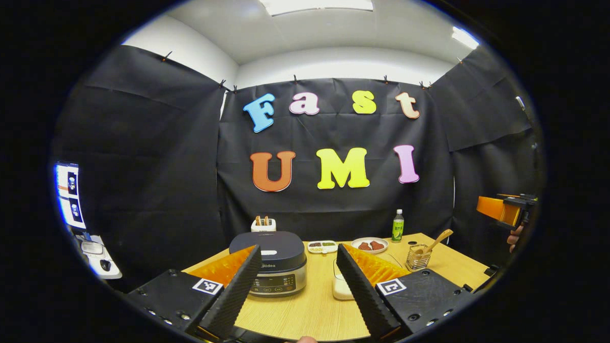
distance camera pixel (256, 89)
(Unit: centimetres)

131.5

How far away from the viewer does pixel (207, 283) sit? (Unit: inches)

2.3

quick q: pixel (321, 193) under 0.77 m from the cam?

no

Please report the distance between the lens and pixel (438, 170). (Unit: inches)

35.1

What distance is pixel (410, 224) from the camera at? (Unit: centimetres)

89.9

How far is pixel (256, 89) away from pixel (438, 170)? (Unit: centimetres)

173.7

